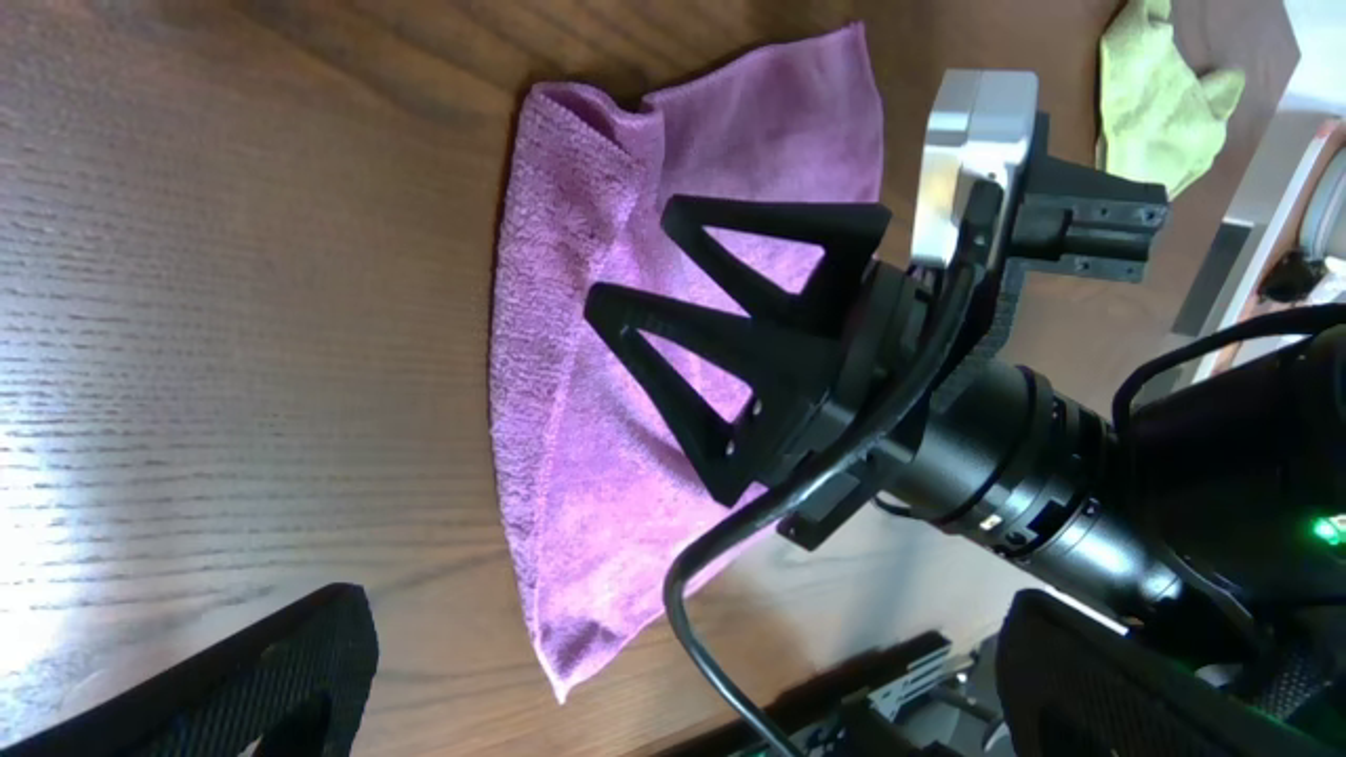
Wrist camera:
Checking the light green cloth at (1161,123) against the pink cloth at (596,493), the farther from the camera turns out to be the light green cloth.
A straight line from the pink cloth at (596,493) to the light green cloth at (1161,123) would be 0.56 metres long.
